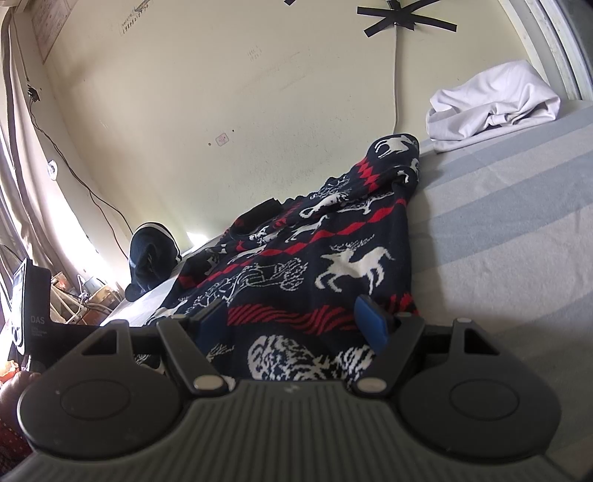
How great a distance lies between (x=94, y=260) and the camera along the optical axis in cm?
79.8

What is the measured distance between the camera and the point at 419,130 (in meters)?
0.489

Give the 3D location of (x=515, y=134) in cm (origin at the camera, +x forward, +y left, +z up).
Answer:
(22.5, -26.1, 12.3)

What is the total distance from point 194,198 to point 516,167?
2.410 ft

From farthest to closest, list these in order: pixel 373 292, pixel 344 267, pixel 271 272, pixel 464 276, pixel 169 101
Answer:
pixel 169 101
pixel 271 272
pixel 344 267
pixel 373 292
pixel 464 276

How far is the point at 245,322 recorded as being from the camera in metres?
0.190

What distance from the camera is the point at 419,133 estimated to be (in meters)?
0.492

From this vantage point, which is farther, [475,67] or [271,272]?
[475,67]

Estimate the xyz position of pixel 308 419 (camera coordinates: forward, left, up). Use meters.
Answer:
(0.046, -0.003, -0.035)

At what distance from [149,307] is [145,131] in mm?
506

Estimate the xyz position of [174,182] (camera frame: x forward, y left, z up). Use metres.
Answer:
(0.728, 0.332, 0.165)

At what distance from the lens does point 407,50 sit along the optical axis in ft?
1.365

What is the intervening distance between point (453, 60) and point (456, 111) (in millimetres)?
178

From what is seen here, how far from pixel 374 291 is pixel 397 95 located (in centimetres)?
47.7

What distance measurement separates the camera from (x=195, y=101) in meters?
0.593

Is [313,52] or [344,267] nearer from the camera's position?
[344,267]

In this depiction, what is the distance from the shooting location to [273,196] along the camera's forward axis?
0.664m

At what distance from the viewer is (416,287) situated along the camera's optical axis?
0.149 m

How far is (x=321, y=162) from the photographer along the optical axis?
589 millimetres

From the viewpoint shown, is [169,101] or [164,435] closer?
[164,435]

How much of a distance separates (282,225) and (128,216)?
751mm

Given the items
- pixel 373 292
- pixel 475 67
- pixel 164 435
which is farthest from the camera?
pixel 475 67

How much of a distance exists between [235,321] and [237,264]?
15.5cm
